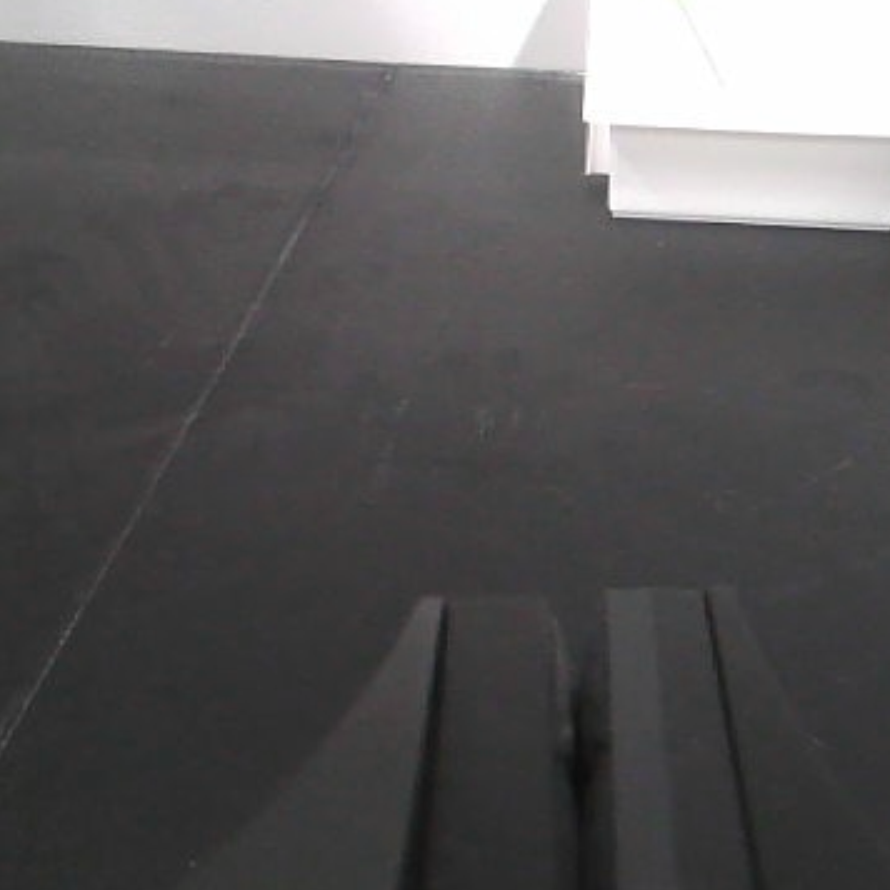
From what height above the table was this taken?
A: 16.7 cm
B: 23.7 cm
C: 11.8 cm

B

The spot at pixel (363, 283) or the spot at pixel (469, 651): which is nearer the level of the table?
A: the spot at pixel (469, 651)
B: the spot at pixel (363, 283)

B

